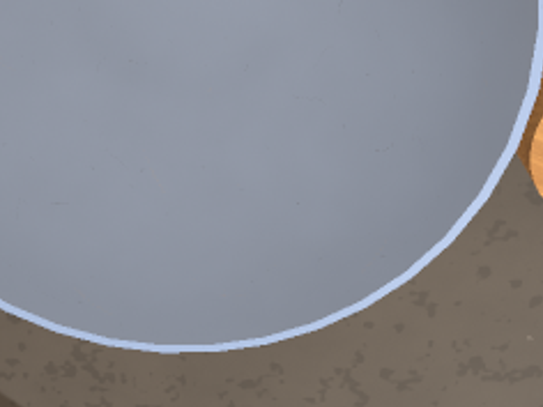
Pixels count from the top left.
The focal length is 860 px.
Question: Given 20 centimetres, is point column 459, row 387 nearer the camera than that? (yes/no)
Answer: No.

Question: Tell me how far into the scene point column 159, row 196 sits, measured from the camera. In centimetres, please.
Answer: 29.9 centimetres.

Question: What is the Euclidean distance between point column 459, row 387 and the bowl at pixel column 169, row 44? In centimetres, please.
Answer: 19.5 centimetres.

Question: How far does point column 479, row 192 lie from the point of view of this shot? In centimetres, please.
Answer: 24.3 centimetres.

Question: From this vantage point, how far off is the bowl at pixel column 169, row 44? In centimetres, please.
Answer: 28.8 centimetres.

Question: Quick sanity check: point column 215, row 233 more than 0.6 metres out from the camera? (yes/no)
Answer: No.

